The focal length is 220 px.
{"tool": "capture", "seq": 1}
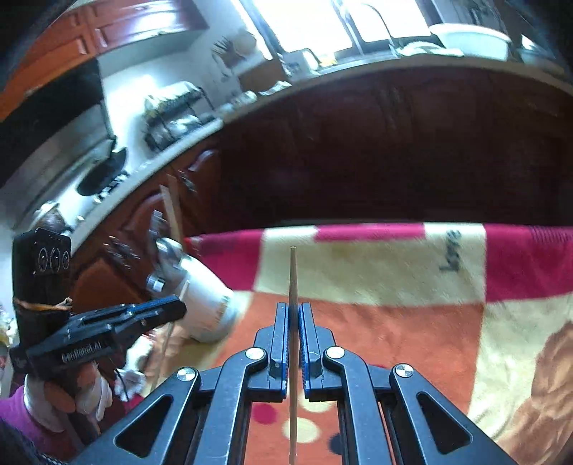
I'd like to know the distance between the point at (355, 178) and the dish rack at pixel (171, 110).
approx 1.186 meters

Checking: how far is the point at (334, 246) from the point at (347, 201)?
Estimated: 0.808 meters.

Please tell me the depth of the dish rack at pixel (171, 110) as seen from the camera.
About 1.032 meters.

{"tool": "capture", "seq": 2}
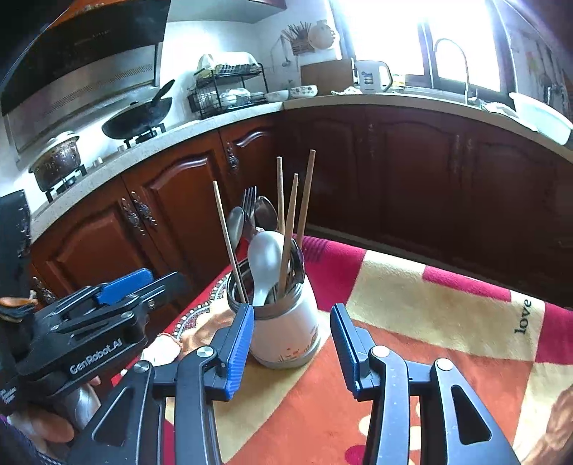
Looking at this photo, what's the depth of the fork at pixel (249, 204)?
Around 0.247 meters.

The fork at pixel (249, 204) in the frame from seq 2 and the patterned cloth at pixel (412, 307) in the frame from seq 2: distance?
Approximately 0.257 meters.

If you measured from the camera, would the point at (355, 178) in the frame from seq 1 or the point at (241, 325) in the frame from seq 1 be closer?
The point at (241, 325) in the frame from seq 1 is closer to the camera.

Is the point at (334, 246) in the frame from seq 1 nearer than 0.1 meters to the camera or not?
no

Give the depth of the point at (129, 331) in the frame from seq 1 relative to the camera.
Close to 0.121 meters.

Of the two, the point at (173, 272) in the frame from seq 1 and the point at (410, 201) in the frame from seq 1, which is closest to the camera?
I'd say the point at (173, 272) in the frame from seq 1.

